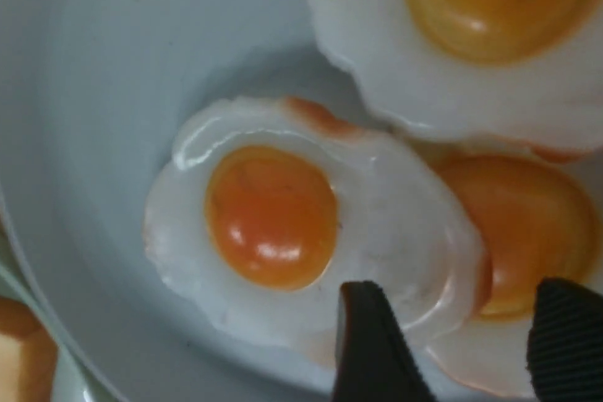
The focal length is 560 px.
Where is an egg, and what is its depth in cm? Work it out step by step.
Location: (297, 206)
Edge pixels: (160, 171), (476, 307)
Span in the image = sqrt((476 - 160)**2 + (307 - 171)**2) = 344 px
Real span ~ 8.3 cm
Distance = focal length * real span / span in the image = 560 * 8.3 / 344 = 13.5 cm
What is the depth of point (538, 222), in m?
0.122
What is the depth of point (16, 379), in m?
0.181
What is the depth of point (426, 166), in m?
0.126
